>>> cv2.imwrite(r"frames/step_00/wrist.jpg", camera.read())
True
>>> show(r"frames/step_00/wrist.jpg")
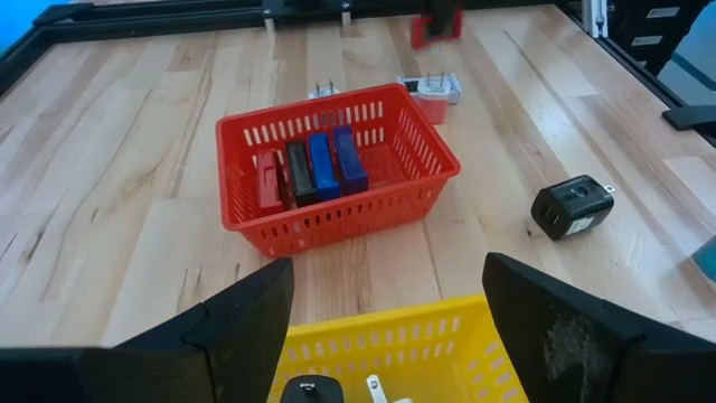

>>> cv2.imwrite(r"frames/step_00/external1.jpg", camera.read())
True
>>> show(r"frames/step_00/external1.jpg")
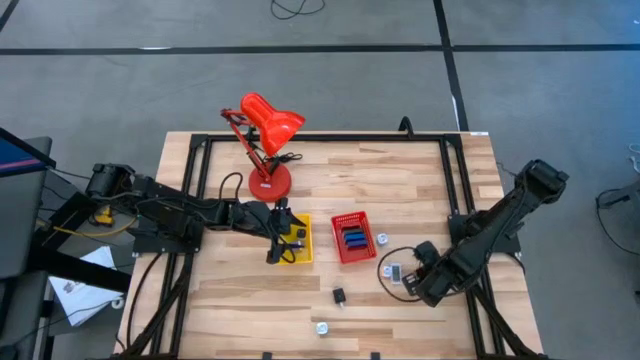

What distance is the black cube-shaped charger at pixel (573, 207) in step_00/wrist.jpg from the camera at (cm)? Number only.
24.2
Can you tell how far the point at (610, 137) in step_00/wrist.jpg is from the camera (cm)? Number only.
33.5
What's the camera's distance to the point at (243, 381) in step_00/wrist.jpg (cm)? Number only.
7.1
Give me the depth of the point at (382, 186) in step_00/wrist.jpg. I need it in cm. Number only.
30.4
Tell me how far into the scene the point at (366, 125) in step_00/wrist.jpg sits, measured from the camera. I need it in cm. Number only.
31.4
